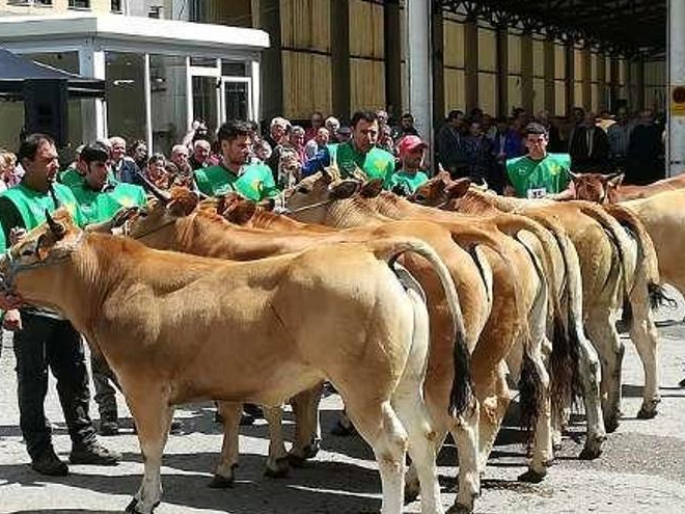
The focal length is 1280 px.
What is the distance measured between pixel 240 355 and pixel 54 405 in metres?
4.33

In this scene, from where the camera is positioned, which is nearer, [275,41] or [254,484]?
[254,484]

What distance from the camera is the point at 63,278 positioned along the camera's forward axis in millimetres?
7212

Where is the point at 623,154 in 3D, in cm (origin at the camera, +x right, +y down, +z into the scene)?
(619, -227, 2846)

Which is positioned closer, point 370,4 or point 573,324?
point 573,324

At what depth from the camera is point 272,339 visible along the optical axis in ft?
21.7

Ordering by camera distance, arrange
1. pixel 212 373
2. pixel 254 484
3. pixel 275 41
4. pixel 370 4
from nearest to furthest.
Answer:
1. pixel 212 373
2. pixel 254 484
3. pixel 275 41
4. pixel 370 4

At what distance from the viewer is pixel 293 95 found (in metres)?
30.8

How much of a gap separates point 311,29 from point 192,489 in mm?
25370

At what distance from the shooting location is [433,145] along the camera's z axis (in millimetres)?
21543

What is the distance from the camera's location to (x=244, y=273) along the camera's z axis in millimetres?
6838

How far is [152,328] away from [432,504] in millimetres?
1775

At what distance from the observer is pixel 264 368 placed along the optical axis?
262 inches

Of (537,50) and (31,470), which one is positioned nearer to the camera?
(31,470)

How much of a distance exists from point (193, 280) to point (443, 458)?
2.62m

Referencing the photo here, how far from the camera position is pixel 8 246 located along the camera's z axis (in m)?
7.85

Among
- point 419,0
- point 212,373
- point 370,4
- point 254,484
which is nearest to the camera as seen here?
point 212,373

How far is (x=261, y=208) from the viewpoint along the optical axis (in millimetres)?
9181

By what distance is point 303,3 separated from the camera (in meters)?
31.8

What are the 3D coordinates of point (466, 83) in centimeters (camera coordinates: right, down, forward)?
(424, -593, 4400)

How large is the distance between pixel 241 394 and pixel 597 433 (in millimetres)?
2973

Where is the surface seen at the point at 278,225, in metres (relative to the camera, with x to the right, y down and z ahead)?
(-0.44, -0.22, 8.90)

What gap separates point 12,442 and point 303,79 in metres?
23.3
